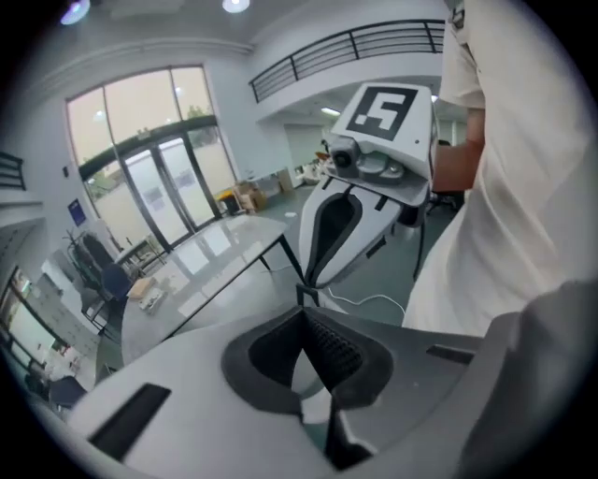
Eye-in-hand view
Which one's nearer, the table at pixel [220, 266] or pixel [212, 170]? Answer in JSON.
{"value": "table at pixel [220, 266]"}
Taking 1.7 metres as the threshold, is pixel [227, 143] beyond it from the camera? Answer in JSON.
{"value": true}
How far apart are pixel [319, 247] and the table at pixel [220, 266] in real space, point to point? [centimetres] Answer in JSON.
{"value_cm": 73.6}
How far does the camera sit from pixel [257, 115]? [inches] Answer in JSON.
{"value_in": 137.8}
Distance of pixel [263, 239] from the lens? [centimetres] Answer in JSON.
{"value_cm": 83.5}
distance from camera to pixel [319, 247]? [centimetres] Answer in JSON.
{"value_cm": 13.0}
